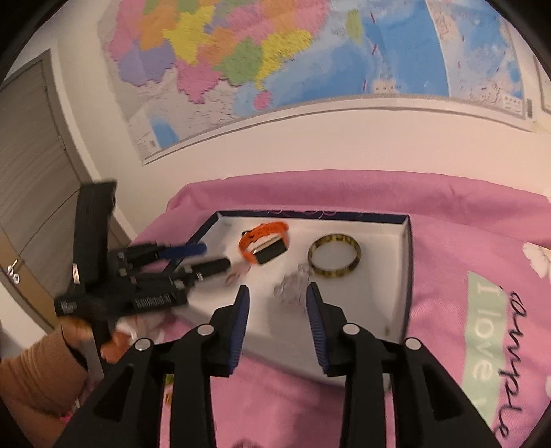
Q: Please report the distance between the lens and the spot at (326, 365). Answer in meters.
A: I'd estimate 0.061 meters.
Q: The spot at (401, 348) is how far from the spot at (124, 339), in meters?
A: approx 0.230 meters
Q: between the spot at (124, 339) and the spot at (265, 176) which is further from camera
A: the spot at (265, 176)
